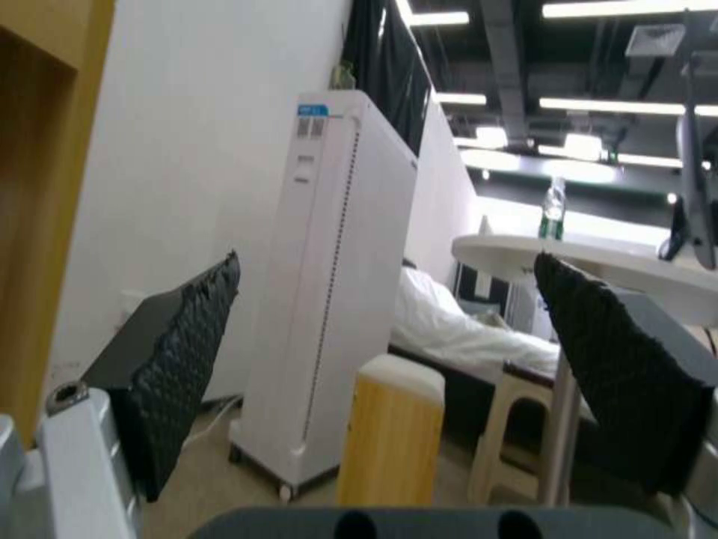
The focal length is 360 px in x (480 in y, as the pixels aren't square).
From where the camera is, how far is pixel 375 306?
143.8cm

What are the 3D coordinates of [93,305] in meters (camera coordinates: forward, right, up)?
(1.088, -0.806, -0.083)

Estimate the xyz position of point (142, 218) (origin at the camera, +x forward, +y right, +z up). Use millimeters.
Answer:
(1169, -707, 122)

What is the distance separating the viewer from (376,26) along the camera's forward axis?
226.2cm

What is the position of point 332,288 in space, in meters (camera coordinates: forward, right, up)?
(1.178, -0.091, -0.047)

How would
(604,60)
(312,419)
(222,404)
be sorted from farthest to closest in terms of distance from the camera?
1. (604,60)
2. (222,404)
3. (312,419)

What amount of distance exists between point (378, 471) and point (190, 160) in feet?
3.304

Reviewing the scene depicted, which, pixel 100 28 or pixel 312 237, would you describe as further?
pixel 312 237

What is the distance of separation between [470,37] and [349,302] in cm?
464.3

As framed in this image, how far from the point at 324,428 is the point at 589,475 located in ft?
4.562

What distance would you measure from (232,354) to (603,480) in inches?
72.14

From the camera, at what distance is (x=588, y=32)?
174.78 inches

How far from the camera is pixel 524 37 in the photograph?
15.778 ft

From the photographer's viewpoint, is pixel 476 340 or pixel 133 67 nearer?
pixel 133 67

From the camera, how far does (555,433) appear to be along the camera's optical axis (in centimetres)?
101.8

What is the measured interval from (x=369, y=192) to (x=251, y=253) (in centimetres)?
63.8

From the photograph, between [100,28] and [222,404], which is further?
[222,404]

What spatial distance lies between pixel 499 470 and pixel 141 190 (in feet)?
5.092

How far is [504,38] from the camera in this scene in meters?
4.452

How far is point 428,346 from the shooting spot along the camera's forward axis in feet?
6.947

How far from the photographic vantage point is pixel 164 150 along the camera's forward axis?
119.8 cm

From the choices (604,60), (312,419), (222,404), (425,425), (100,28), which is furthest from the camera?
(604,60)

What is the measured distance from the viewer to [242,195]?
1527mm
